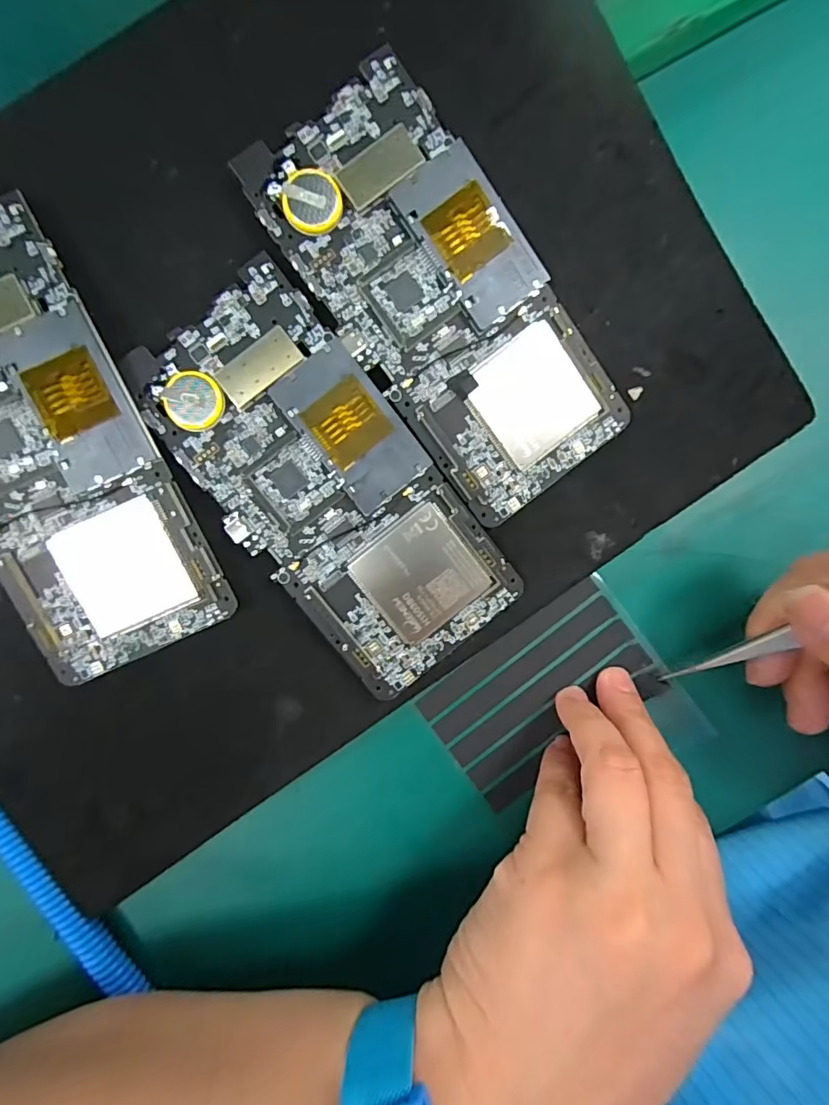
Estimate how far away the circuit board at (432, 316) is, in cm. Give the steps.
Endpoints: (308, 121), (572, 471)
Real span ≈ 16.1 cm
Apparent span = √((572 − 308)² + (471 − 121)²) = 438 px
Focal length ≈ 500 px
Depth = focal length × real span / apparent span = 500 × 16.1 / 438 = 18.4 cm
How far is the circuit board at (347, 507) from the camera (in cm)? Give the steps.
Endpoints: (191, 324), (445, 658)
Real span ≈ 15.6 cm
Apparent span = √((445 − 191)² + (658 − 324)²) = 420 px
Depth = focal length × real span / apparent span = 500 × 15.6 / 420 = 18.6 cm
